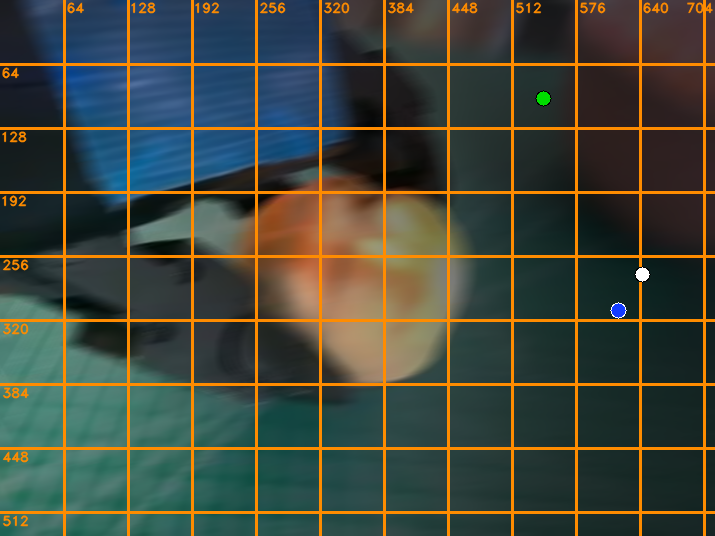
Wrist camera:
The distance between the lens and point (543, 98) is 0.377 meters.
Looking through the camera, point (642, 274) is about 0.242 meters away.
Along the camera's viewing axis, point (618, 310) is 0.221 meters out.
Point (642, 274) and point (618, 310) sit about 0.038 meters from each other.
